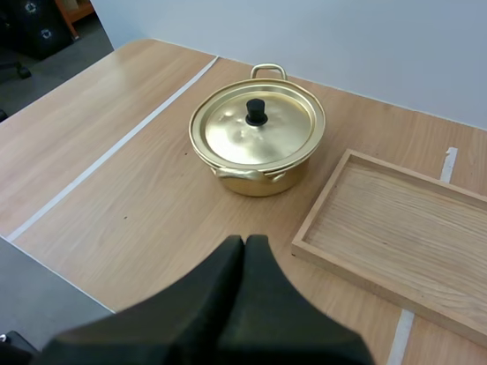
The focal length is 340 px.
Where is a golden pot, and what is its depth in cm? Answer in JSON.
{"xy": [258, 130], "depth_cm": 41.2}
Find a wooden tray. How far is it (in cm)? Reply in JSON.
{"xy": [461, 258], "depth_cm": 36.3}
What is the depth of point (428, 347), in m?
0.314
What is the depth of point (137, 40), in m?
0.728
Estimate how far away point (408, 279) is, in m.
0.351
